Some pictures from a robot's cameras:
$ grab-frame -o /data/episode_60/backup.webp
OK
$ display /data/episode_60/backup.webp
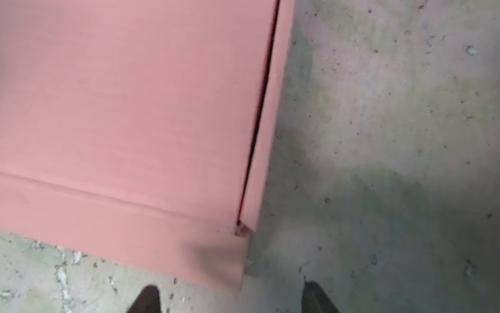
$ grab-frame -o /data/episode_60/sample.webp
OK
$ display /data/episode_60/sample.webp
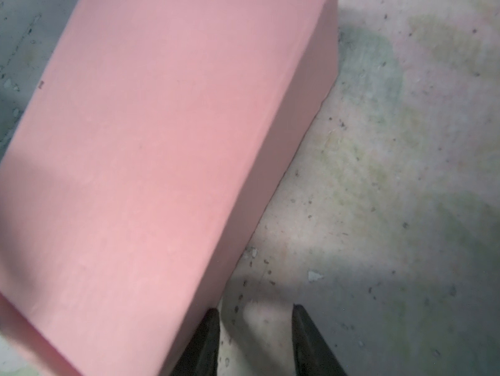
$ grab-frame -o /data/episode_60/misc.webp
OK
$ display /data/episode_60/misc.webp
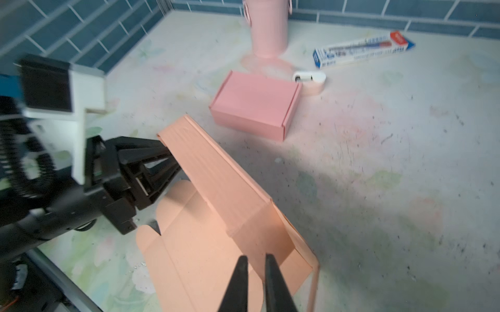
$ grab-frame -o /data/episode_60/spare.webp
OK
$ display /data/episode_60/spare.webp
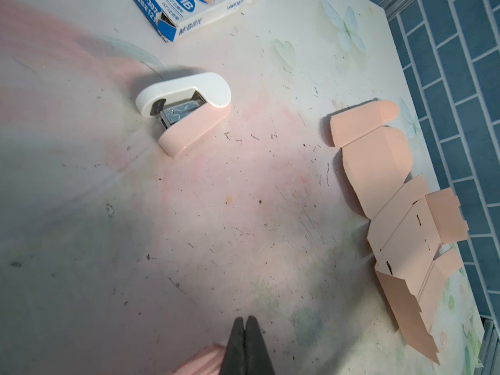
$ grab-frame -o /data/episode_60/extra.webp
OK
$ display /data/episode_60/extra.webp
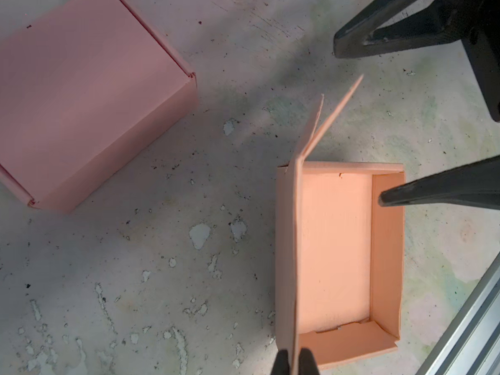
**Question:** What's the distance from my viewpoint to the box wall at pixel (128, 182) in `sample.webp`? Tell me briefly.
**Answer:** Maybe 8.1 centimetres.

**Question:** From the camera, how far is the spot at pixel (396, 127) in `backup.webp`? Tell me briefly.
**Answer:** 14.3 centimetres, roughly.

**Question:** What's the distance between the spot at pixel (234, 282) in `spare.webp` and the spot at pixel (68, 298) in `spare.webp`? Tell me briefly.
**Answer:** 10.4 centimetres or so.

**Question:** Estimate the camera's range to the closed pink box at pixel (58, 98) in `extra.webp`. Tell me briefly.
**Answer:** I'd say 23.7 centimetres.

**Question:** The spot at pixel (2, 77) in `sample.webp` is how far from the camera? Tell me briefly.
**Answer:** 16.3 centimetres, roughly.

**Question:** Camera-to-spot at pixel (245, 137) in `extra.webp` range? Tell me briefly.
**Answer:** The depth is 29.0 centimetres.

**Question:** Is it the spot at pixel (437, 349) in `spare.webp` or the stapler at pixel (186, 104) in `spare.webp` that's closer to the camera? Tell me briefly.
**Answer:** Looks like the stapler at pixel (186, 104) in `spare.webp`.

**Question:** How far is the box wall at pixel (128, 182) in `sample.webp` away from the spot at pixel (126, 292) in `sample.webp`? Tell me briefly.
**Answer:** I get 3.7 centimetres.

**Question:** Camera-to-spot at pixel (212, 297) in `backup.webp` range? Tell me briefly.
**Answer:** Roughly 14.0 centimetres.

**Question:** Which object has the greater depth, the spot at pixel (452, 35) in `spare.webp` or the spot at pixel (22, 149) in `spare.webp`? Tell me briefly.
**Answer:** It's the spot at pixel (452, 35) in `spare.webp`.

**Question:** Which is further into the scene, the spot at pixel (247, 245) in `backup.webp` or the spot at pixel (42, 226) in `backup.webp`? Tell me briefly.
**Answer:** My answer is the spot at pixel (42, 226) in `backup.webp`.

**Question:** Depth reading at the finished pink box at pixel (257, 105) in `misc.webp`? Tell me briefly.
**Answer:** Maybe 32.3 centimetres.

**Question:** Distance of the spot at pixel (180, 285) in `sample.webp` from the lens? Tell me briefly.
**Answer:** About 6.9 centimetres from the camera.

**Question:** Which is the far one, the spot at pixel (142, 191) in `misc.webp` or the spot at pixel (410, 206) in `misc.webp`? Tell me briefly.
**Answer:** The spot at pixel (410, 206) in `misc.webp` is the farther one.

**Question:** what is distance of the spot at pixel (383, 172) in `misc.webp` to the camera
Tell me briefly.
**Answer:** Approximately 28.2 centimetres.

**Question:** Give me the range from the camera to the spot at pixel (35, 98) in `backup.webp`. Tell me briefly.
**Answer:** 11.0 centimetres.

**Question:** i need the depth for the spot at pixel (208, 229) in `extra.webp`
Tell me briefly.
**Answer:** 27.2 centimetres or so.

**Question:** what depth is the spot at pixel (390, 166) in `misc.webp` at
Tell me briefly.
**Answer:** It's about 28.4 centimetres away.

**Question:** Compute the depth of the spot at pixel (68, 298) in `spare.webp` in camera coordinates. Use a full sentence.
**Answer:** The camera is 10.9 centimetres from the spot at pixel (68, 298) in `spare.webp`.

